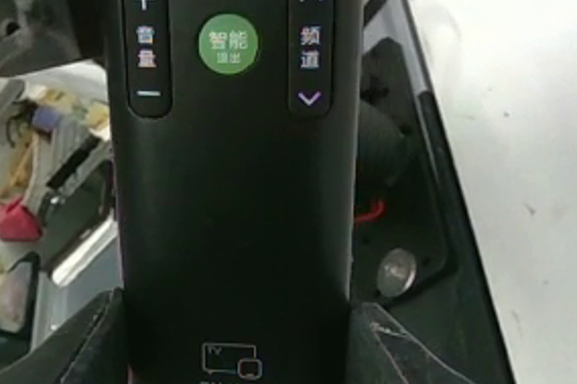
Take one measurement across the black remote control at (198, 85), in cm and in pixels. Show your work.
Actual size: about 3.8 cm
Opposite edges: (110, 85), (358, 85)
Apparent size = 358 - 110 = 248 px
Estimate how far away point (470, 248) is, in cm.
44.5
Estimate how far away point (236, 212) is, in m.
0.129
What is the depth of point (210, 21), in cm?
11.7
